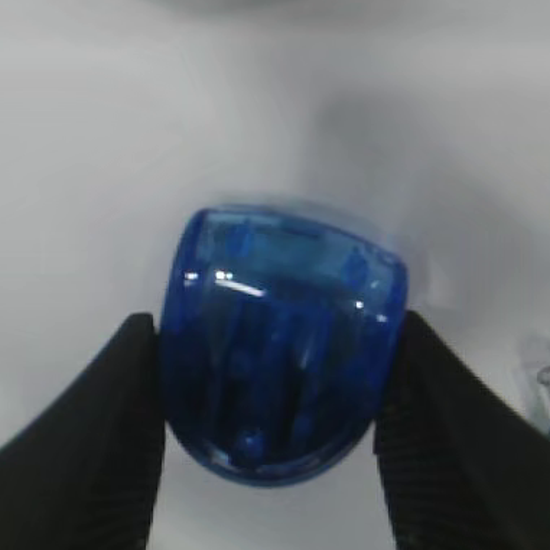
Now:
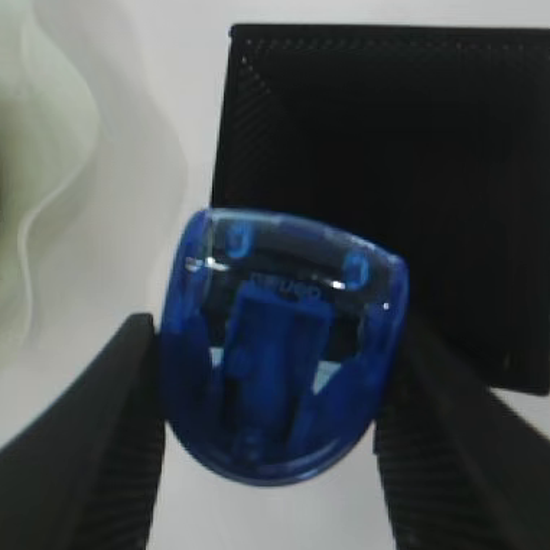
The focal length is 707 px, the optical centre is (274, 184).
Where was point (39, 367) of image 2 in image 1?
out of view
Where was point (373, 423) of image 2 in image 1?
on the gripper
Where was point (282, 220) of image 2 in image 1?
moved
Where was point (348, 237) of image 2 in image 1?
moved
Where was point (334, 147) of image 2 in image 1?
out of view
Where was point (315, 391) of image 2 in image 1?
moved
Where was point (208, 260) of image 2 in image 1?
moved
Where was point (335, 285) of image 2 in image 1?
moved
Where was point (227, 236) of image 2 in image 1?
moved
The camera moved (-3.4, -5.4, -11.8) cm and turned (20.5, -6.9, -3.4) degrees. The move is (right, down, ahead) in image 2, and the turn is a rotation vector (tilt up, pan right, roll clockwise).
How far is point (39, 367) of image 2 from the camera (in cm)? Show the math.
In image 1: out of view, so can't triangulate
Depth by eye ≈ 27.1 cm
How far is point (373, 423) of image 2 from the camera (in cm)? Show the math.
In image 1: it moves with the camera, so can't triangulate
Depth by eye ≈ 11.2 cm
